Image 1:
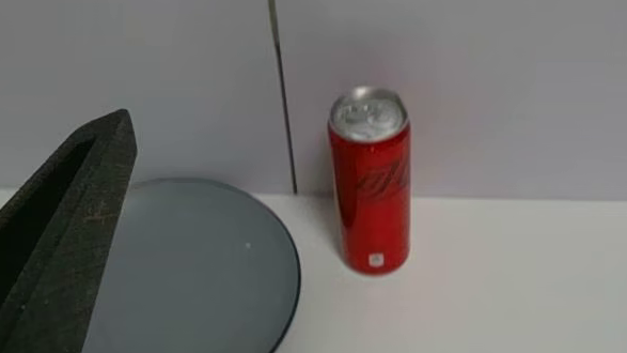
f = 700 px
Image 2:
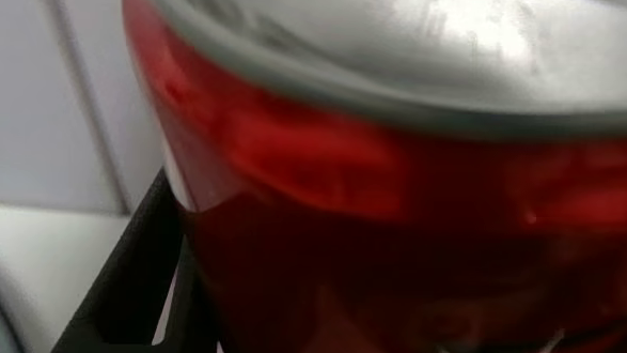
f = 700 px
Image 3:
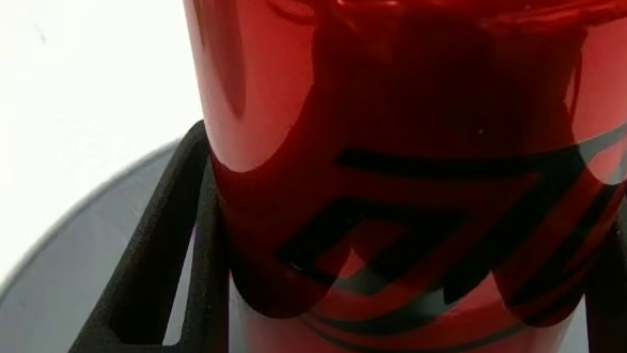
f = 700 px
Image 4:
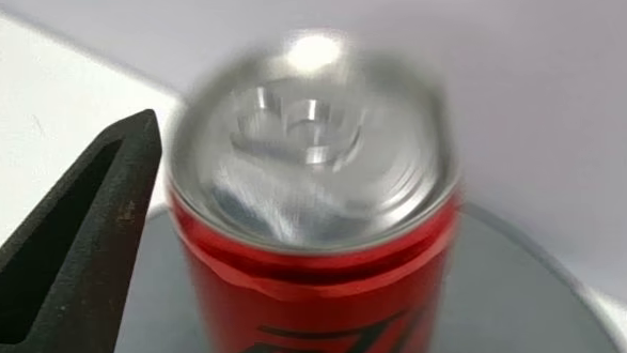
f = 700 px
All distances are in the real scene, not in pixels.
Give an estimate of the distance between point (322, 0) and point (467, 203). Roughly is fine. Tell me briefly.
As the crow flies, point (322, 0) to point (467, 203) is 11 centimeters.
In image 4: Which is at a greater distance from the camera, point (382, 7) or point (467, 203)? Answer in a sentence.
Between point (467, 203) and point (382, 7), the one that lies farther from the camera is point (467, 203).
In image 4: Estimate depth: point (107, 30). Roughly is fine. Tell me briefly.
The scene depth at point (107, 30) is 39 centimeters.
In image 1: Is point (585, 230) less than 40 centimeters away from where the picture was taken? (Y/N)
N
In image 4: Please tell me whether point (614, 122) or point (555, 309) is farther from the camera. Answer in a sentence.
Of point (614, 122) and point (555, 309), the camera is farther from point (555, 309).
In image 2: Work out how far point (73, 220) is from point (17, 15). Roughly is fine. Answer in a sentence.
Measured in 3D, the distance from point (73, 220) to point (17, 15) is 8 centimeters.
